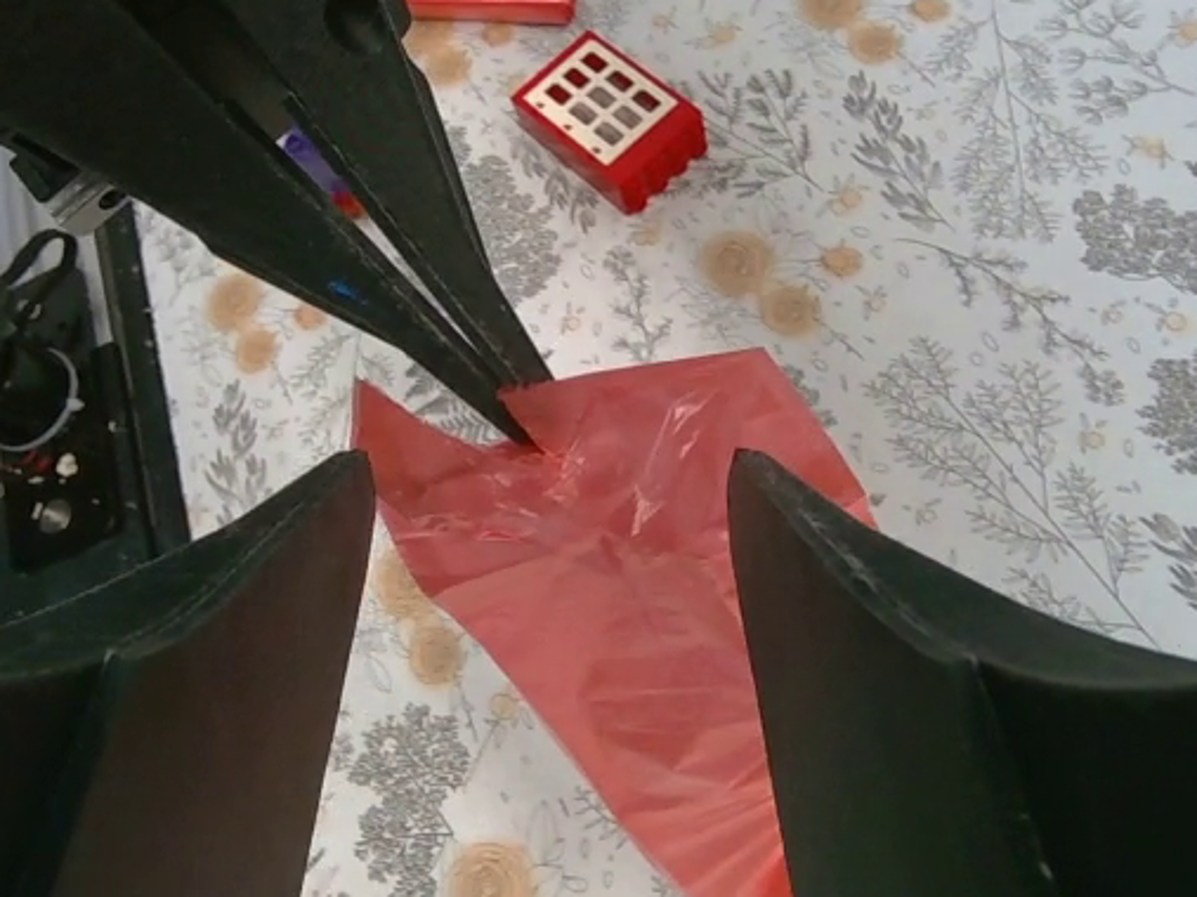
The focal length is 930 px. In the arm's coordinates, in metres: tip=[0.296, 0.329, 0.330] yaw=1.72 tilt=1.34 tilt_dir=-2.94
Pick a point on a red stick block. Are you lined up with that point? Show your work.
Red stick block: at (596, 107)
Going straight down, the gripper lands at: (707, 689)
Error right in the picture ≈ -0.039 m
Error up in the picture ≈ 0.306 m
Picture right, in the arm's axes = (cos(yaw), sin(yaw)) = (cos(1.72), sin(1.72)) = (-0.149, 0.989)
Picture up, in the arm's axes = (-sin(yaw), cos(yaw)) = (-0.989, -0.149)
Move = error right * picture right + error up * picture up = -0.039 * (-0.149, 0.989) + 0.306 * (-0.989, -0.149) = (-0.297, -0.084) m
Target = tip + move = (0.296, 0.329) + (-0.297, -0.084) = (-0.001, 0.245) m
Distance to move = sqrt((-0.297)^2 + (-0.084)^2) = 0.309 m
Lined up (within 0.02 m)? 0.309 >= 0.02, so no
